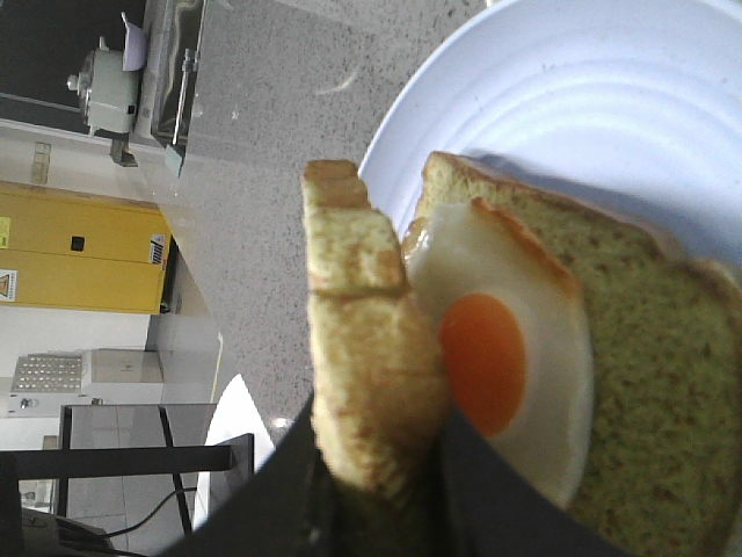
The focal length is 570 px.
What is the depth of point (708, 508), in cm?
11.2
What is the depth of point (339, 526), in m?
0.081
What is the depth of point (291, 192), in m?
0.420
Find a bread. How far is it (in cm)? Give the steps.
Position in the image: (379, 411)
Edges: (313, 360), (438, 355)
Size in the image = √((438 − 313)² + (360 − 355)²) = 125 px
Real size ≈ 1.8 cm
Distance from the camera = focal length × real size ÷ size in the image = 570 × 1.8 ÷ 125 = 8.2 cm
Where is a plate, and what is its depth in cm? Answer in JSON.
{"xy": [604, 101], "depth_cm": 16.5}
